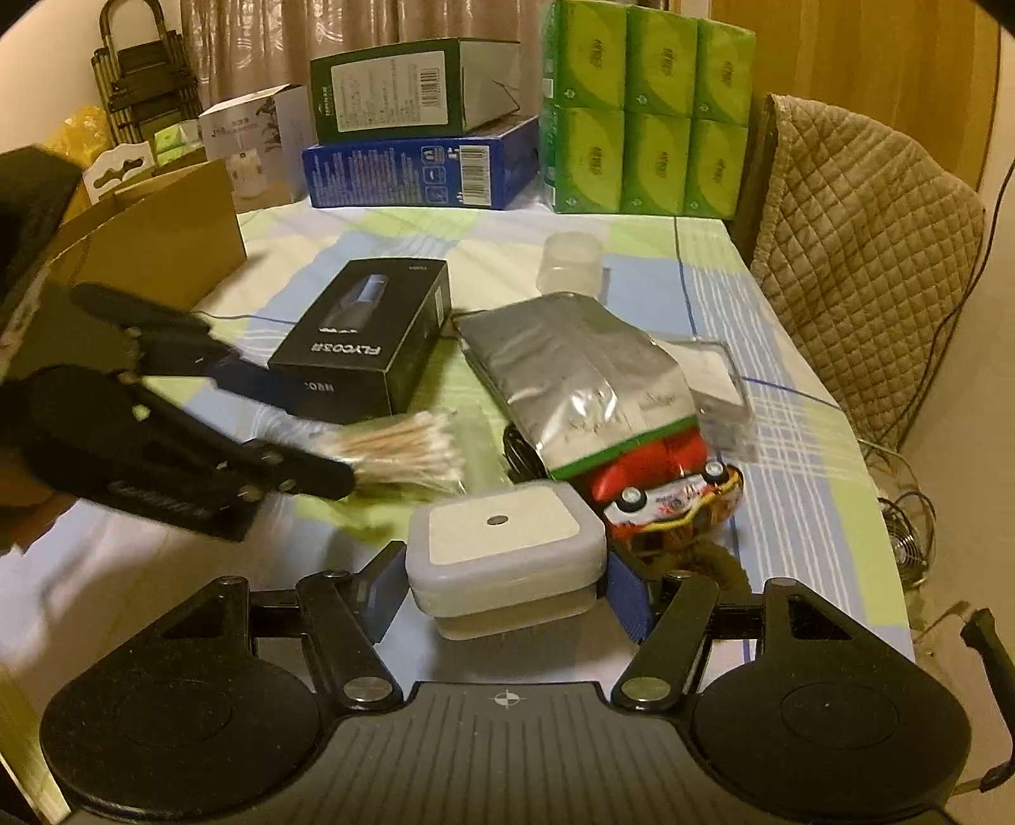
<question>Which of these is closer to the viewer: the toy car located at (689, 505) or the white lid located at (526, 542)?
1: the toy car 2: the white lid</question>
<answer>2</answer>
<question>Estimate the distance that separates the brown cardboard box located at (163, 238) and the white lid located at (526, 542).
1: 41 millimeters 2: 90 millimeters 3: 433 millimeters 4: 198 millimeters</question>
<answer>3</answer>
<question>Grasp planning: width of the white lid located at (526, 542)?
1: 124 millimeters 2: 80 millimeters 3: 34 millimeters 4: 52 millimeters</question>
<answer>4</answer>
